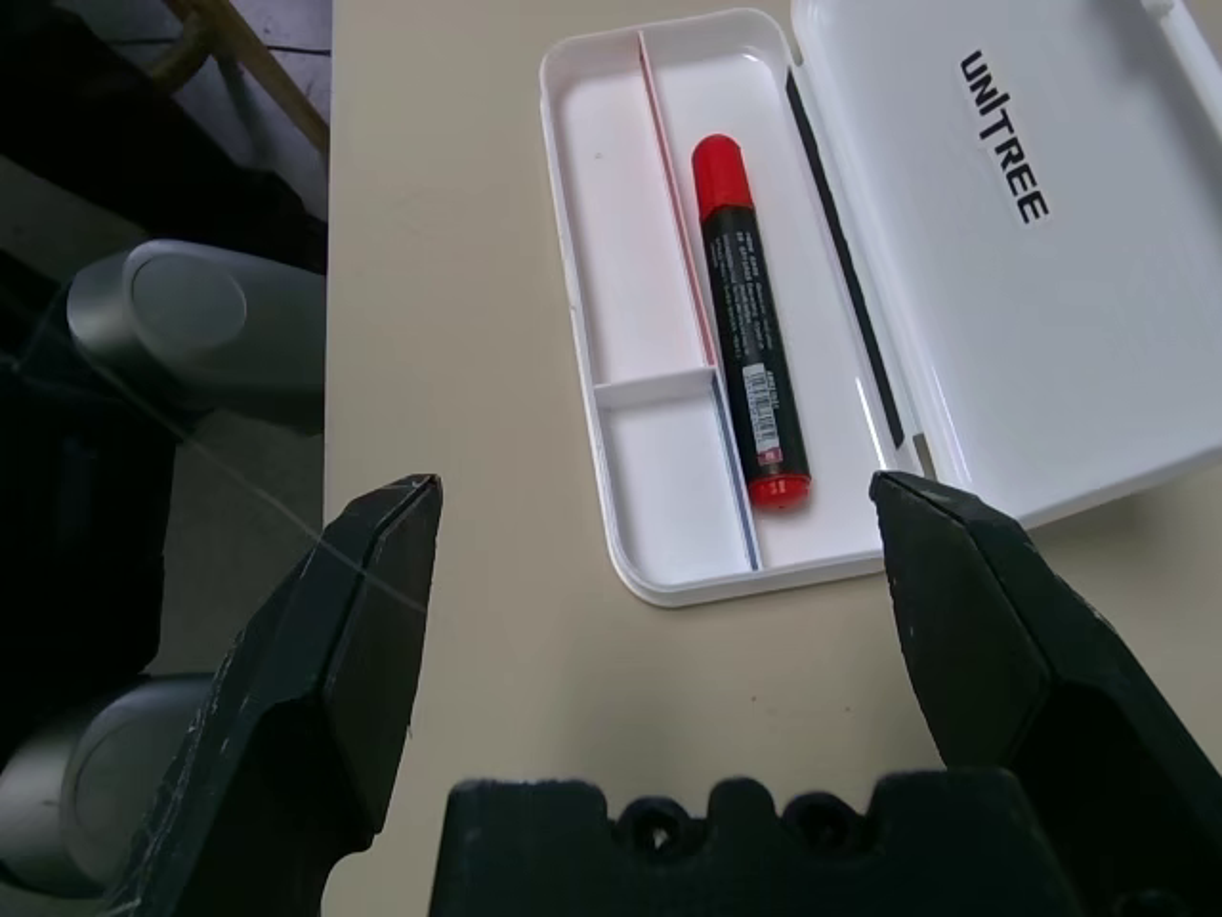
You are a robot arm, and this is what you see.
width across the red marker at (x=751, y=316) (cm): 1.8
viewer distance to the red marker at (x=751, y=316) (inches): 8.7
